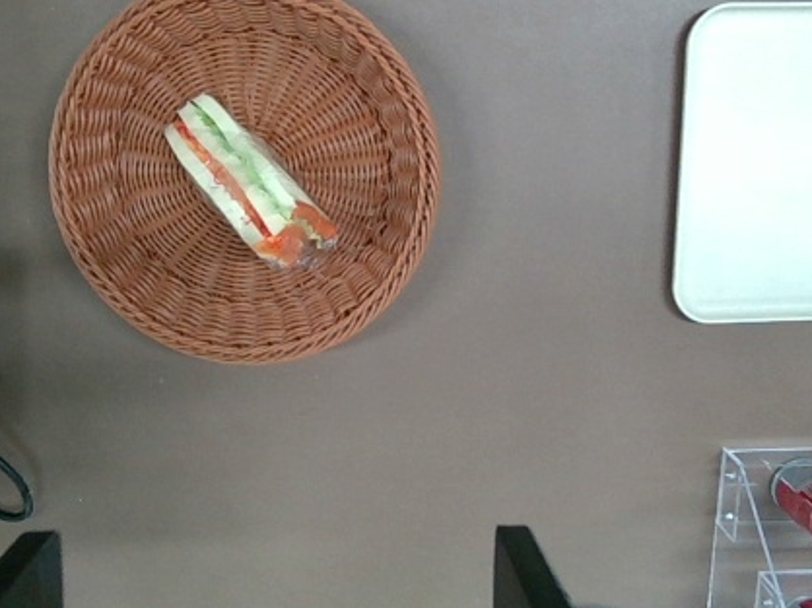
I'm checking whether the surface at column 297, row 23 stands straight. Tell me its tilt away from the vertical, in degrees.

30 degrees

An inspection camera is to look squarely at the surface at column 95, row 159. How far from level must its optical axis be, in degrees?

37 degrees

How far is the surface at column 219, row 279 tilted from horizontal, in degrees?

9 degrees

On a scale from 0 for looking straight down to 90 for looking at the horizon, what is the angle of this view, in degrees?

17 degrees

